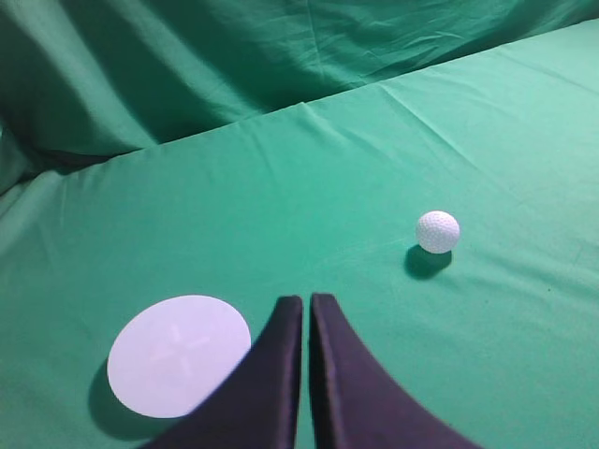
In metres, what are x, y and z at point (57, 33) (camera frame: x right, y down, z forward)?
(-0.287, -0.211, 0.545)

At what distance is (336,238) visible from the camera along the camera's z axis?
0.485m

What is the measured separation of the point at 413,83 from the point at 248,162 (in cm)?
30.8

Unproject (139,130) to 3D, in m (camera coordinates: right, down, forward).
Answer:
(-0.237, -0.120, 0.677)

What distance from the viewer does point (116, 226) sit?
1.809ft

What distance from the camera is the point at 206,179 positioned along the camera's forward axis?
607mm

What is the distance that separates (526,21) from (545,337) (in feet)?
2.133

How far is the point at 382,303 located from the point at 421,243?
0.244ft

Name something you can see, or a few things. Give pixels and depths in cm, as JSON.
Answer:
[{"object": "ball", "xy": [437, 231], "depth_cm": 42.6}, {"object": "round white plate", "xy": [179, 354], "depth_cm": 38.8}]

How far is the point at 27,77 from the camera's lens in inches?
22.05

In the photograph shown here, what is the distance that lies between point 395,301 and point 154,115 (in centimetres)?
45.1

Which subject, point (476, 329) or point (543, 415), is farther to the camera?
point (476, 329)

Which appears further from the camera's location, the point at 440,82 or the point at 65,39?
the point at 440,82

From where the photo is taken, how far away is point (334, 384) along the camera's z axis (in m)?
0.077

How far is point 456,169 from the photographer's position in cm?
55.0

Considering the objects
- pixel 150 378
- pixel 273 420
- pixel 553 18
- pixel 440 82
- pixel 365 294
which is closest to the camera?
pixel 273 420

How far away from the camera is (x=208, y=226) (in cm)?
53.0

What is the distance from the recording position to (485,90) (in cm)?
69.1
